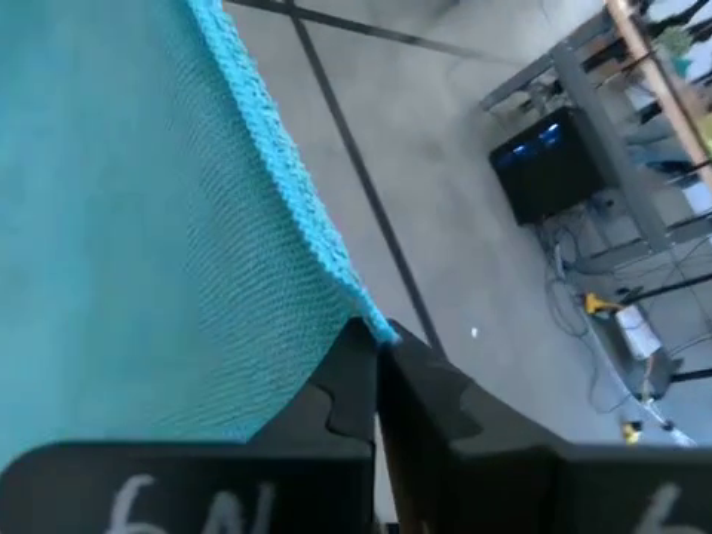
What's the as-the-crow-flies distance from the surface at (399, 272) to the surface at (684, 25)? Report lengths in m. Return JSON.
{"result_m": 2.25}
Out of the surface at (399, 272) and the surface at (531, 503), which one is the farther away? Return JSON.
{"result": "surface at (399, 272)"}
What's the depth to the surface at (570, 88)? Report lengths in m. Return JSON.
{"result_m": 2.68}
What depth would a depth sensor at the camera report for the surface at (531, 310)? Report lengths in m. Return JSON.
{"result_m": 2.66}
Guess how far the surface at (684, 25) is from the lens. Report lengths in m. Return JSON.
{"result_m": 2.78}
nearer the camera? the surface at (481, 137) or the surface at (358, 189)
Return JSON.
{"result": "surface at (358, 189)"}
